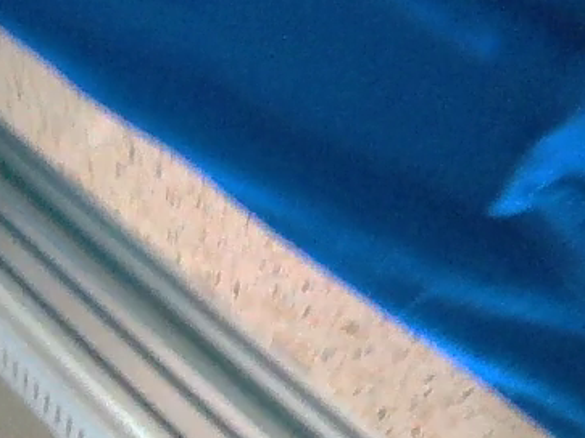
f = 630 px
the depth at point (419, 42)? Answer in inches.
6.9 inches from the camera.
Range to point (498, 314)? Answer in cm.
Somewhere near 17.8 centimetres.
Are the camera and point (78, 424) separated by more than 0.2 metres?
Yes
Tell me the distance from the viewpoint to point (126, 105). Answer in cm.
Close to 24.7 centimetres.
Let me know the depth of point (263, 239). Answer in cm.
Maybe 23.5 centimetres.
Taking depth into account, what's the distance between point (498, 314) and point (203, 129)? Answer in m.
It's about 0.118 metres.
